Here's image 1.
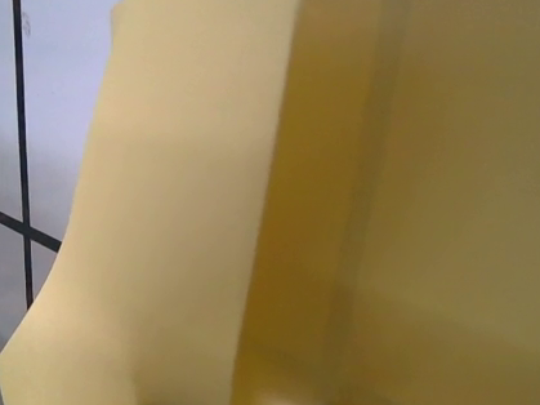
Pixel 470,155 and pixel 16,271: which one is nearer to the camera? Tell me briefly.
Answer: Pixel 470,155 sits closer.
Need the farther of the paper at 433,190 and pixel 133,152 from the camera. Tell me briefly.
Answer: The farther one is pixel 133,152.
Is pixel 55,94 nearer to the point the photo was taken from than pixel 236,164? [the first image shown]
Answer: no
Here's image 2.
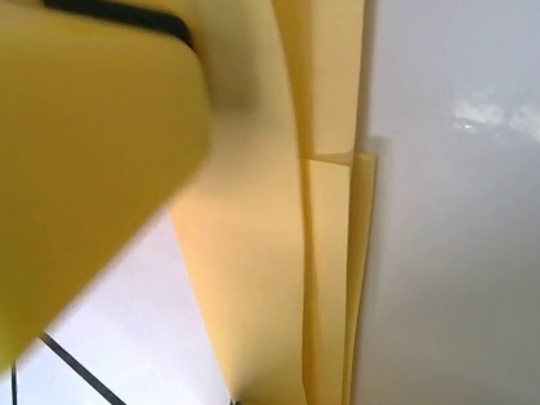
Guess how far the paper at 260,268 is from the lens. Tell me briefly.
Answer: Depth: 8.3cm.
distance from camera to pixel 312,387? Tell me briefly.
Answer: I'd estimate 8.3cm.
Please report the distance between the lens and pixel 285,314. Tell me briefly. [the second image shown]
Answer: Somewhere near 8.2cm.
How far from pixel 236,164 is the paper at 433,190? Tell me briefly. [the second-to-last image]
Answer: Best guess: 3.6cm.
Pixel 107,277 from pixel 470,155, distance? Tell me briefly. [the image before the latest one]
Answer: Around 8.6cm.
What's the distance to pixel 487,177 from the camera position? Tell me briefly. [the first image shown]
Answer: Around 7.1cm.
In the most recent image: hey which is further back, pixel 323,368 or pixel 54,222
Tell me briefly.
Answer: I'd go with pixel 323,368.
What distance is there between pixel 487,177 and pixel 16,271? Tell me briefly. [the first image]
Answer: ~13.6cm
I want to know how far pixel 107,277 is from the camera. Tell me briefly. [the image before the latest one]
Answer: I'd estimate 12.1cm.
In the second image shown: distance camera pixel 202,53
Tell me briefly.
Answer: Somewhere near 7.9cm.
